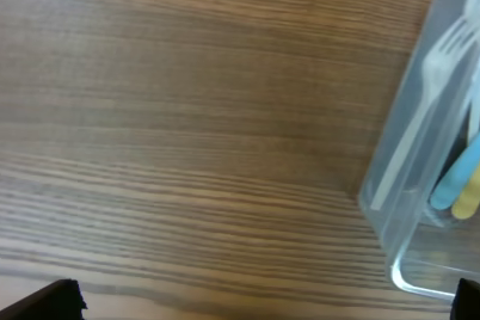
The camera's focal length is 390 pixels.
**Question:** Straight-line distance, gripper fingertips to the white plastic utensil @ (x=444, y=55)?
**Answer:** Roughly 0.278 m.

**Question:** How far forward is the pale blue handle @ (x=455, y=179), measured from the fingertips along where the gripper points?
**Answer:** Still 0.227 m.

**Question:** Must the end effector translate rightward to align with the pale blue handle @ (x=455, y=179)?
**Answer:** Yes

